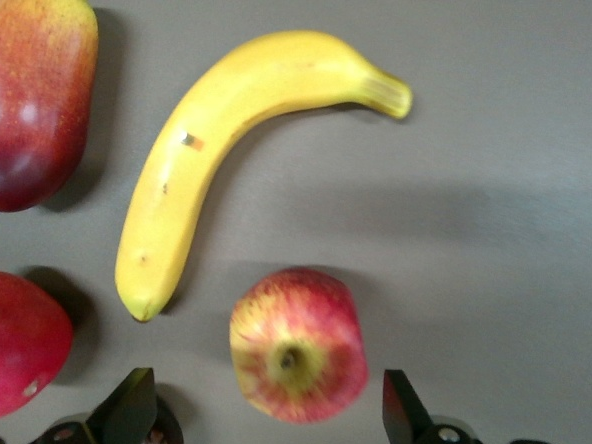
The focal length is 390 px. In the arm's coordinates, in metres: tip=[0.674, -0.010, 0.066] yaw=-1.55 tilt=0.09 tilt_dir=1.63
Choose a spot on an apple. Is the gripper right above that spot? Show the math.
Apple: pixel (299, 345)
Going straight down, the gripper lands at: (271, 383)
Offset right in the image ≈ 0.012 m
Offset up in the image ≈ 0.018 m
Image right, in the arm's axes = (cos(yaw), sin(yaw)) = (cos(-1.55), sin(-1.55)) = (0.021, -1.000)
Image up, in the arm's axes = (-sin(yaw), cos(yaw)) = (1.000, 0.021)
Move = offset right * image right + offset up * image up = 0.012 * (0.021, -1.000) + 0.018 * (1.000, 0.021) = (0.018, -0.012) m
New position = tip + move = (0.674, -0.010) + (0.018, -0.012) = (0.692, -0.022) m
Distance to move = sqrt(0.018^2 + (-0.012)^2) = 0.022 m
Lined up (within 0.02 m)? 0.022 >= 0.02, so no
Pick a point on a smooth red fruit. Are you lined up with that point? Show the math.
Smooth red fruit: pixel (10, 345)
Going straight down, the gripper lands at: (271, 383)
Offset right in the image ≈ -0.133 m
Offset up in the image ≈ 0.012 m
Image right, in the arm's axes = (cos(yaw), sin(yaw)) = (cos(-1.55), sin(-1.55)) = (0.021, -1.000)
Image up, in the arm's axes = (-sin(yaw), cos(yaw)) = (1.000, 0.021)
Move = offset right * image right + offset up * image up = -0.133 * (0.021, -1.000) + 0.012 * (1.000, 0.021) = (0.009, 0.133) m
New position = tip + move = (0.674, -0.010) + (0.009, 0.133) = (0.683, 0.123) m
Distance to move = sqrt(0.009^2 + 0.133^2) = 0.133 m
Lined up (within 0.02 m)? 0.133 >= 0.02, so no
